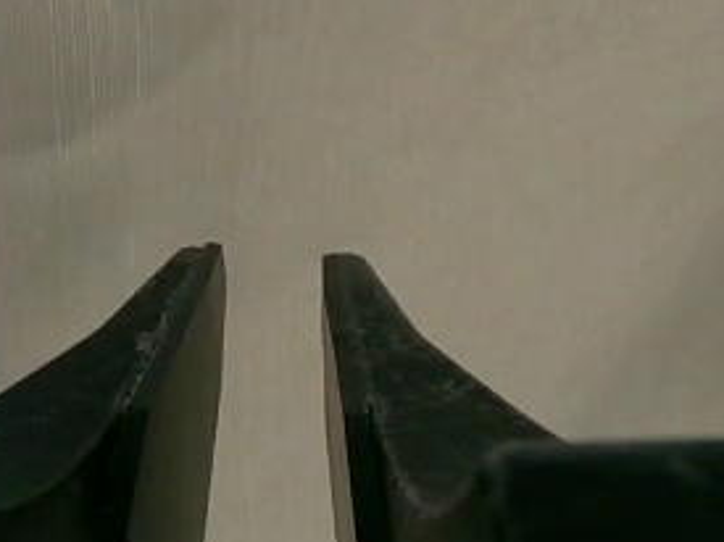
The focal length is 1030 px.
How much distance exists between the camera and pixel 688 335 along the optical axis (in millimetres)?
320

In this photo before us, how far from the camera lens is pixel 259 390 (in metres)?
0.243

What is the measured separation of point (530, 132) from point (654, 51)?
4.0cm

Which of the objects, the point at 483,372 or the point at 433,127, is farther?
the point at 483,372

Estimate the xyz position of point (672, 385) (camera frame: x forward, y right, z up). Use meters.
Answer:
(0.328, 0.095, -0.034)

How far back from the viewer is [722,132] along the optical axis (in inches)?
11.23

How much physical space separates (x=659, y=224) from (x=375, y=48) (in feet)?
0.379

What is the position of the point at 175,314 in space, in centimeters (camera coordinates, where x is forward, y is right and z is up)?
(11.9, -2.2, -0.5)

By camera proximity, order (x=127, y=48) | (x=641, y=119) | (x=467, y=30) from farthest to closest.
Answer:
1. (x=641, y=119)
2. (x=467, y=30)
3. (x=127, y=48)

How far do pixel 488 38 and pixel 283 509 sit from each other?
0.126m

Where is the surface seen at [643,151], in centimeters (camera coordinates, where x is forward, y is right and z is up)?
(27.1, 7.4, 3.2)

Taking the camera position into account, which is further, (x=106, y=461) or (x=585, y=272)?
(x=585, y=272)

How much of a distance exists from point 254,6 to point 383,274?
7.7 centimetres

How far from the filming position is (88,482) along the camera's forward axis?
0.078 metres

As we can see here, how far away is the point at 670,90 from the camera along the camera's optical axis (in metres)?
0.266

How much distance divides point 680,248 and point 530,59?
92mm

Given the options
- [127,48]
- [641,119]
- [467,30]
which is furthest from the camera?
[641,119]

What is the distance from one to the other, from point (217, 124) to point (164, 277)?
7.8 centimetres

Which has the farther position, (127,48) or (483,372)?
(483,372)

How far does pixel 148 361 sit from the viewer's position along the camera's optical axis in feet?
0.337

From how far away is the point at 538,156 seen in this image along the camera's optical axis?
0.252 metres

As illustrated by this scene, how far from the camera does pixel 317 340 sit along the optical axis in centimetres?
24.4

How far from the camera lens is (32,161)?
0.611 feet
